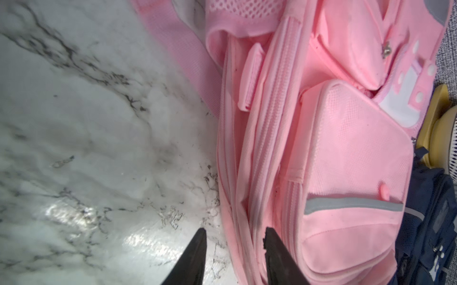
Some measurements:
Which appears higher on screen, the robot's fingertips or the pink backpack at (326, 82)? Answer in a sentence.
In the image, the pink backpack at (326, 82) appears higher than the robot's fingertips.
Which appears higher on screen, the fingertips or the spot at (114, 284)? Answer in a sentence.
The fingertips are higher in the photo.
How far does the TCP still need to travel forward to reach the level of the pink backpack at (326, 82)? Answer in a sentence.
The forward offset of the pink backpack at (326, 82) from the gripper's fingertips along the gripper's pointing direction is 5.4 centimeters.
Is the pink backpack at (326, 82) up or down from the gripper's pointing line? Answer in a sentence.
To aim directly at the pink backpack at (326, 82), the end effector must shift, in its own frame, up.
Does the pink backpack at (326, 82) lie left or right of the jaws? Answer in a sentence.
In the photo, the pink backpack at (326, 82) is found to the right of the gripper.
